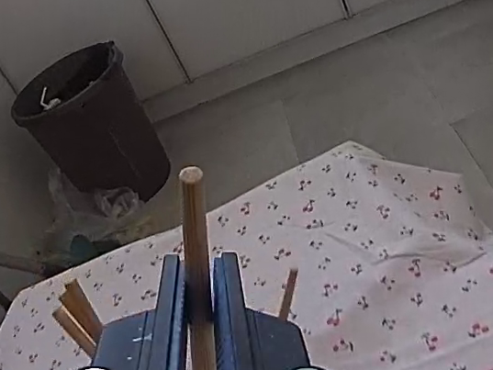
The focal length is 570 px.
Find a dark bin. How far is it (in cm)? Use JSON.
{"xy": [100, 136], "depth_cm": 107.4}
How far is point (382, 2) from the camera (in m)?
1.233
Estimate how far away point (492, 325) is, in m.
0.392
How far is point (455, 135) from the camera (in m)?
0.941
